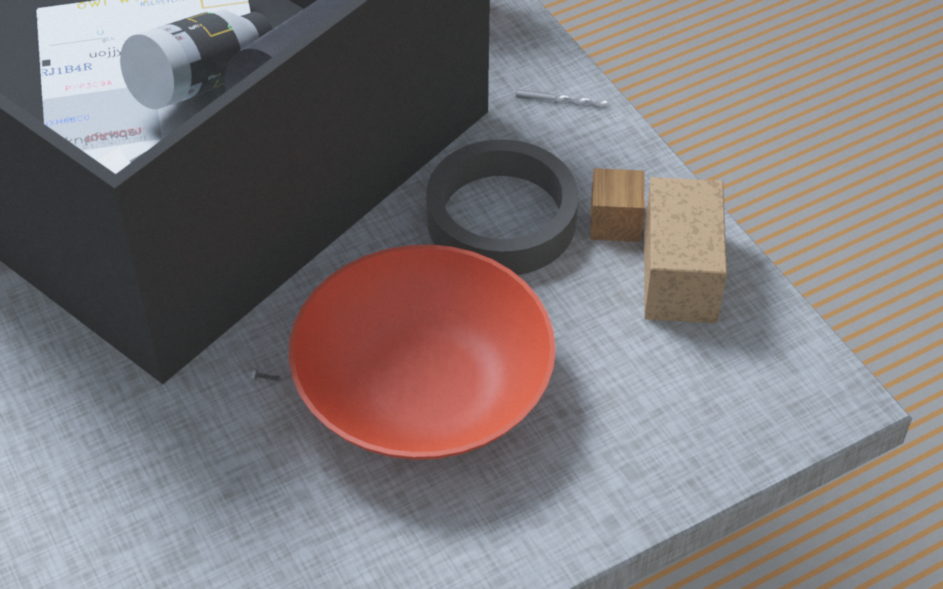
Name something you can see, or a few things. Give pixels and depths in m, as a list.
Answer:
- cube [617, 205]: 1.012 m

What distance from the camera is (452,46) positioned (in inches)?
40.43

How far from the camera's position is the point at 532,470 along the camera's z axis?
927 millimetres

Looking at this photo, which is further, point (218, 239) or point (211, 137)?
point (218, 239)

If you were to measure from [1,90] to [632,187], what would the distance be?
1.441ft

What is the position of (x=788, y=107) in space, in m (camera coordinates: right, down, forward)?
(0.391, -0.231, 2.015)

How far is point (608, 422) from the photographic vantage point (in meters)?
0.948

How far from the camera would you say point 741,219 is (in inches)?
74.72

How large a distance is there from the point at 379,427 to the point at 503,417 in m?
0.072

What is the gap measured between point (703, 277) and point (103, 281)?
1.137ft

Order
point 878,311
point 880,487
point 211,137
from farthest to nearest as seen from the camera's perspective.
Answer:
1. point 878,311
2. point 880,487
3. point 211,137

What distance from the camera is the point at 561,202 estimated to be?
3.416 ft

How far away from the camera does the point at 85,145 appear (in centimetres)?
105.3

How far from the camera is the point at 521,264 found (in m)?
1.011

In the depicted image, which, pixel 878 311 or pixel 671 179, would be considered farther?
pixel 878 311

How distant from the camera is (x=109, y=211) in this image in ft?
2.810

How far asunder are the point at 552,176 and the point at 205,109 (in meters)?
0.262

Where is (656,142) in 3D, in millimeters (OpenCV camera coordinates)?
(124, -102, 1092)
